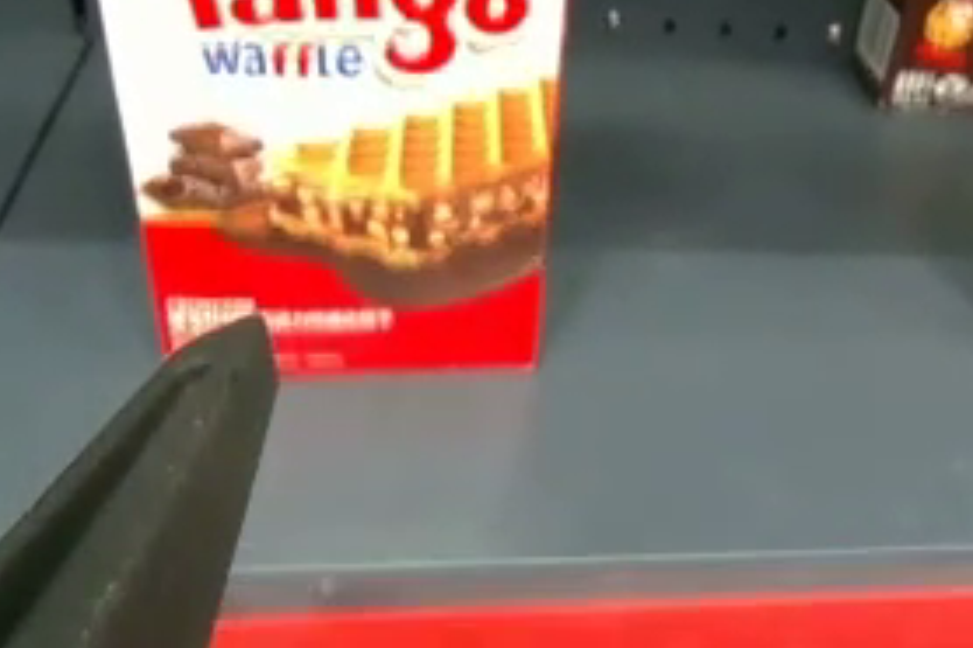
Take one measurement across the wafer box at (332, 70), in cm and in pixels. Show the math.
True size ~ 9.7 cm
Edges: (110, 70), (561, 70)
Apparent size = 561 - 110 = 451 px
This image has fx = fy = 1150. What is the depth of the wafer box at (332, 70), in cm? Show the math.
Depth = focal length * true size / apparent size = 1150 * 9.7 / 451 = 24.7 cm
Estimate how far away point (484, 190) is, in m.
0.281
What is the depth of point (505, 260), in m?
0.297
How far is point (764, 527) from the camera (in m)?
0.282
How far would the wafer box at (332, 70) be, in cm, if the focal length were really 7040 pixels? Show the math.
Depth = focal length * true size / apparent size = 7040 * 9.7 / 451 = 151.4 cm
